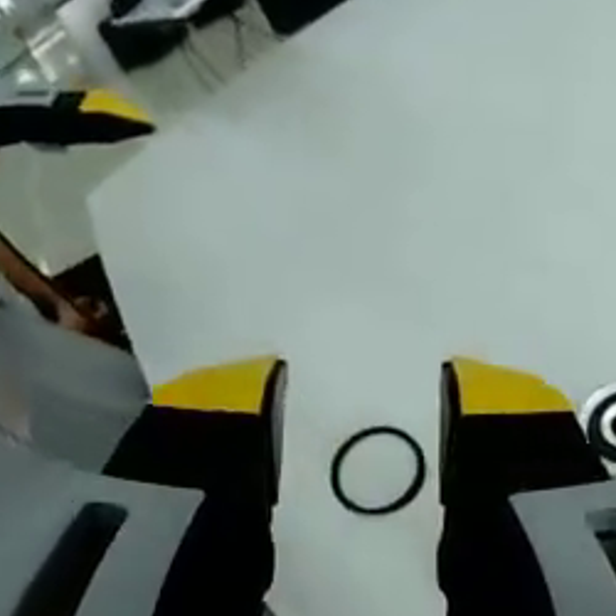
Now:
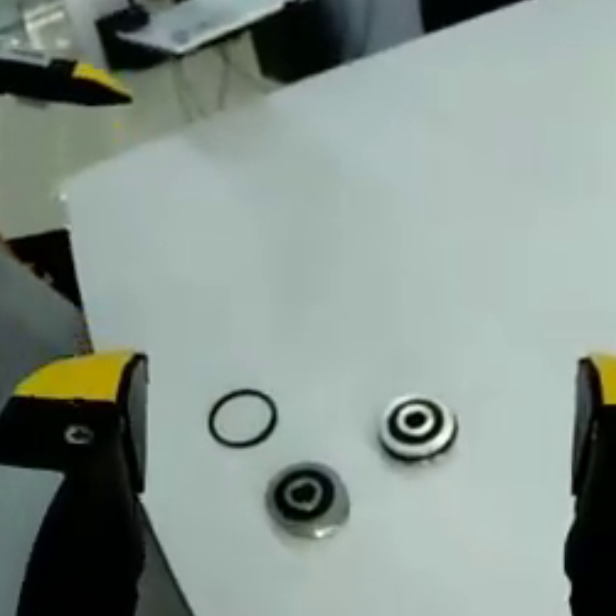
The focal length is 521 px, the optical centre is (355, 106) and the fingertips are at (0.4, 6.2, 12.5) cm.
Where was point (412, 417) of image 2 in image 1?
out of view
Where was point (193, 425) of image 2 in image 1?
[313, 488]
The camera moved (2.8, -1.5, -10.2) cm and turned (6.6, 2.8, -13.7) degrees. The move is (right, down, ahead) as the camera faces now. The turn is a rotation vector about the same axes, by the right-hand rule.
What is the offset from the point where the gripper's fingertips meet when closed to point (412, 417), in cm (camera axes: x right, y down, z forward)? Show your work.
Match in image 1: out of view, so can't triangulate
Depth: about 24.2 cm
Right of the camera: about 3.0 cm
Down from the camera: about 16.6 cm
From the fingertips = (right, down, depth) - fingertips = (3.0, 16.6, 24.2) - (0.4, 6.2, 12.5) = (2.6, 10.4, 11.7) cm
Between the fingers? no
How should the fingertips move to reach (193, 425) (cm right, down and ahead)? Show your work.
Match in image 1: (313, 488)
Lens distortion: noticeable, but triangulation still works here
Without the rotation = (313, 488) rotated by (-6.6, -2.8, 13.7) degrees = (175, 566)
Parallax in y = 566 - 425 = 141 px
Pixels from centre = 566 - 106 = 460 px
Depth = (focal length * move down - pixels from centre * move ahead) / parallax = (521 * (-1.5) - 460 * (-10.2)) / 141 = (-781.5 - (-4692)) / 141 = 3910.5 / 141 = 27.7 cm
Right of the camera: about -10.4 cm
Down from the camera: about 20.4 cm
From the fingertips = (right, down, depth) - fingertips = (-10.4, 20.4, 27.7) - (0.4, 6.2, 12.5) = (-10.8, 14.2, 15.2) cm
Between the fingers? no
